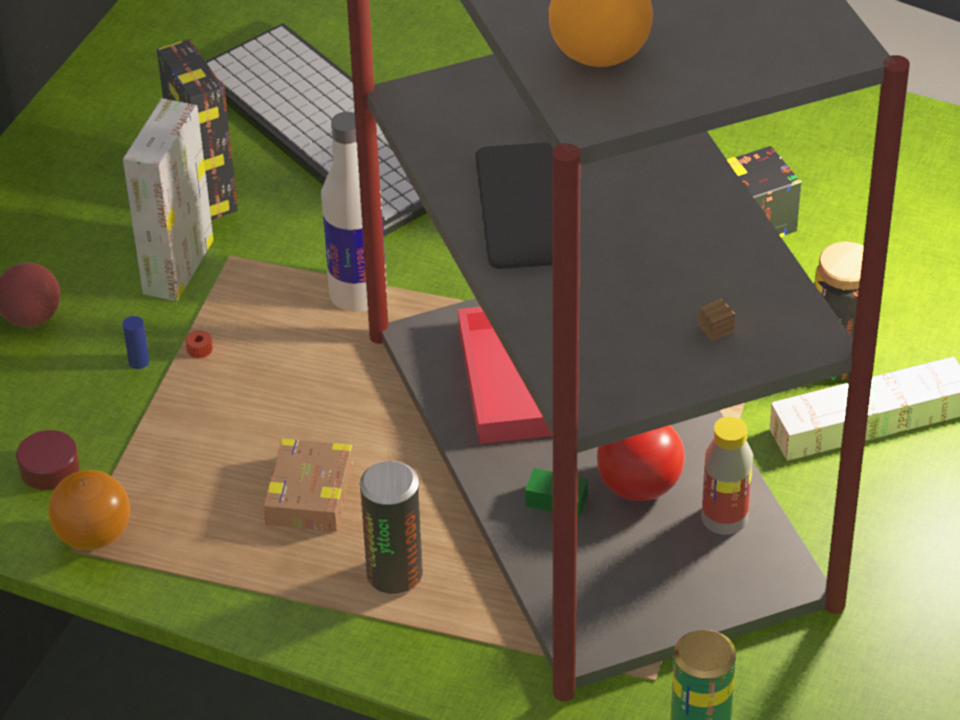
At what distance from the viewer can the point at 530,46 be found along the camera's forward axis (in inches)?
81.45

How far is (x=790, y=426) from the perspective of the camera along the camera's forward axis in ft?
8.566

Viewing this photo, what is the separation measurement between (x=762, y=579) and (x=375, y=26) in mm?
946

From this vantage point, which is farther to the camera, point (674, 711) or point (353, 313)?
point (353, 313)

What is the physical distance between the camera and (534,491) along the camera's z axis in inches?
100.42

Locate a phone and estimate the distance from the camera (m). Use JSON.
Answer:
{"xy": [517, 204], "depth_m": 2.395}

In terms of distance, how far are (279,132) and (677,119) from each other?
104.2 centimetres

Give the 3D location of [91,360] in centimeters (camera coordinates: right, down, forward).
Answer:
(-39.6, 0.1, 274.8)

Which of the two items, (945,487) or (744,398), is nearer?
(744,398)

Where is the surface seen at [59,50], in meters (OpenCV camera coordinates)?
(-0.480, -0.353, 3.074)

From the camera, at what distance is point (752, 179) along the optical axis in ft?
9.244

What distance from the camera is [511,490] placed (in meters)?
2.584

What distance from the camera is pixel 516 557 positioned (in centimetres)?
252.3

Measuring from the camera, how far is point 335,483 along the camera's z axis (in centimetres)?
258.1

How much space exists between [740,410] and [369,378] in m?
0.374

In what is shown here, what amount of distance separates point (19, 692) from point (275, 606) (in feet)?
3.405

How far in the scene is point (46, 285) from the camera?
2748 millimetres

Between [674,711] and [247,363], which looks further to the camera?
[247,363]
